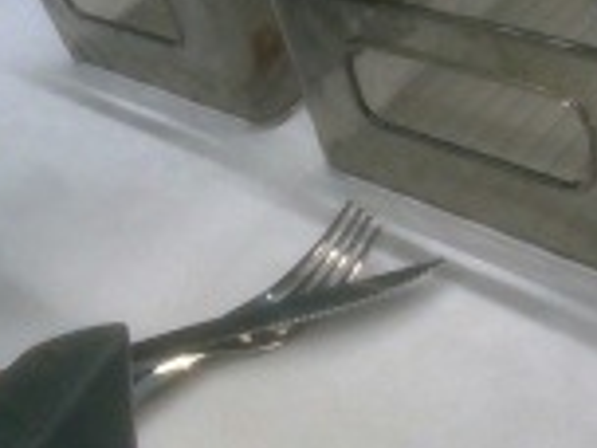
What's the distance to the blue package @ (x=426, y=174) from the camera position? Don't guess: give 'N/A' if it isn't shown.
N/A
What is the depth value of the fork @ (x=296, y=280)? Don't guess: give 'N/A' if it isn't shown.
27.5 centimeters
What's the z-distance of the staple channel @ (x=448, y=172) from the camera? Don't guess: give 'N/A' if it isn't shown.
N/A
